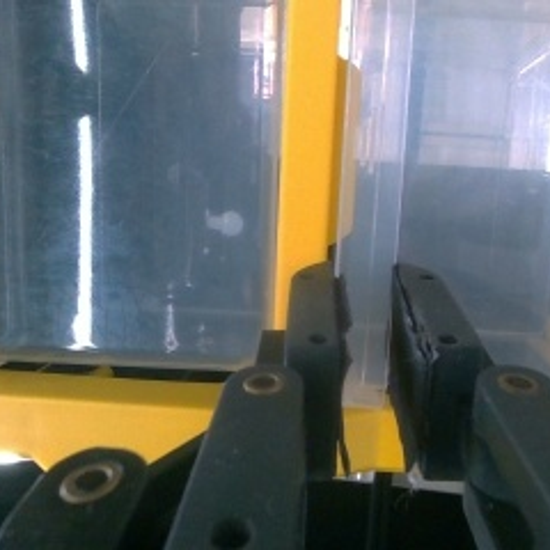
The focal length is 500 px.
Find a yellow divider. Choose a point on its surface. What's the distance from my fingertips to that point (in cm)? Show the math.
Where the fingertips would meet: pixel (356, 308), depth ≈ 11.4 cm
Yellow divider: pixel (310, 147), depth ≈ 9.1 cm
Forward = object depth - fingertip depth = 9.1 - 11.4 = -2.3 cm
Right of the fingertips ≈ -1.0 cm
Down from the fingertips ≈ -3.1 cm
Total distance = sqrt(forward^2 + right^2 + down^2) = sqrt((-2.3)^2 + (-1.0)^2 + (-3.1)^2) = 4.0 cm
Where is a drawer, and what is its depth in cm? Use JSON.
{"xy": [505, 195], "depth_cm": 10.0}
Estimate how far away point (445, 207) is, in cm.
10.1
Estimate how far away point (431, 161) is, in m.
0.099
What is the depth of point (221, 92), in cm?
9.9
